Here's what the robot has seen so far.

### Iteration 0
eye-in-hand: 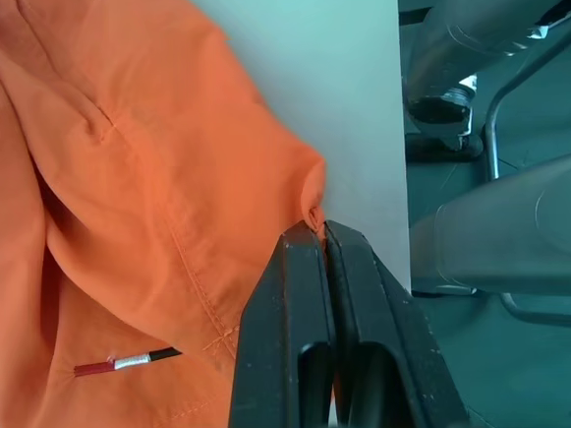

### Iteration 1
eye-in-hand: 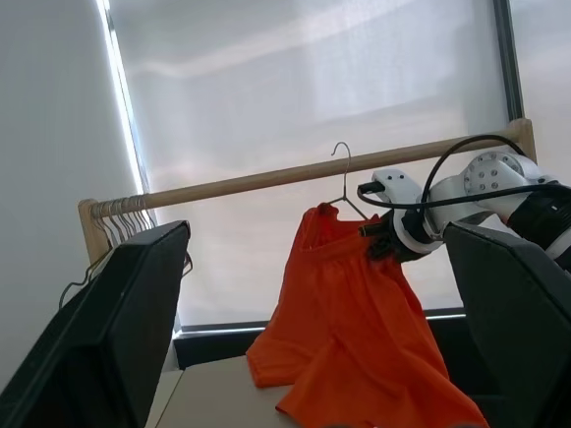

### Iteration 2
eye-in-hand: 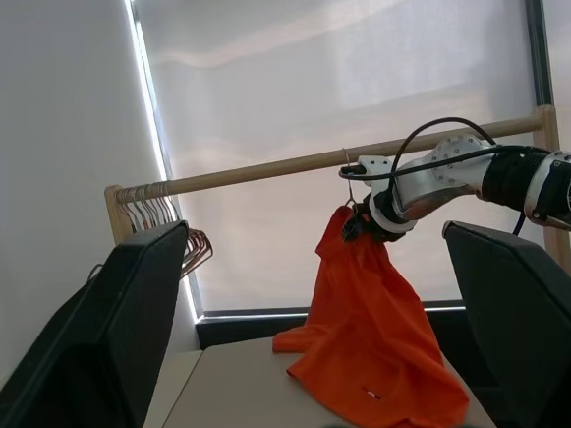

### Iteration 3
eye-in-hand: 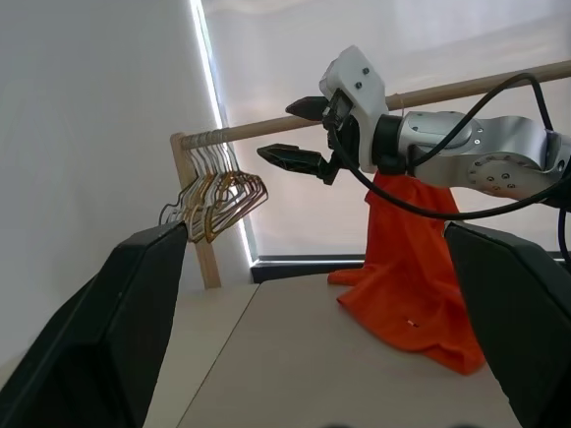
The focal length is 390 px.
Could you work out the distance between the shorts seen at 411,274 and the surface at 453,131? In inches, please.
11.5
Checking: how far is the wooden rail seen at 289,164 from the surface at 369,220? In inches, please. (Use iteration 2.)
9.1
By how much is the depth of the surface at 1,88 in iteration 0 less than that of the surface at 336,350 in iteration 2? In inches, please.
16.6
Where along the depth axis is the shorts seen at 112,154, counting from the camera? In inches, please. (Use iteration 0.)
5.3
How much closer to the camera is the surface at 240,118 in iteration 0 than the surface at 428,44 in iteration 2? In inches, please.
42.7
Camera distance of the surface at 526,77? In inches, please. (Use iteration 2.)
45.2
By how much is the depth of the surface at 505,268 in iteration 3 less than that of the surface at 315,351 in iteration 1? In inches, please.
20.1
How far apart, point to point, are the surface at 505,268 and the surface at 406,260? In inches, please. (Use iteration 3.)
21.0
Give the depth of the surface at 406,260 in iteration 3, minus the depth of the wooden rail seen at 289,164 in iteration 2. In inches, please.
-5.0
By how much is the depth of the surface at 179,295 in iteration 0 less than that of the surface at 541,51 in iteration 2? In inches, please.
38.9
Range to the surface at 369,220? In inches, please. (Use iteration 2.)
21.2
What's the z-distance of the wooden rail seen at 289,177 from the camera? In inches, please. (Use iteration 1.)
27.7
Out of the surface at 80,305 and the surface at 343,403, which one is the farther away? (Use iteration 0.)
surface at 80,305
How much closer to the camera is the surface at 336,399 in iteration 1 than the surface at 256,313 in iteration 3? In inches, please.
6.6
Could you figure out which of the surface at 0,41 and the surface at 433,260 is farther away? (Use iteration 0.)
surface at 433,260
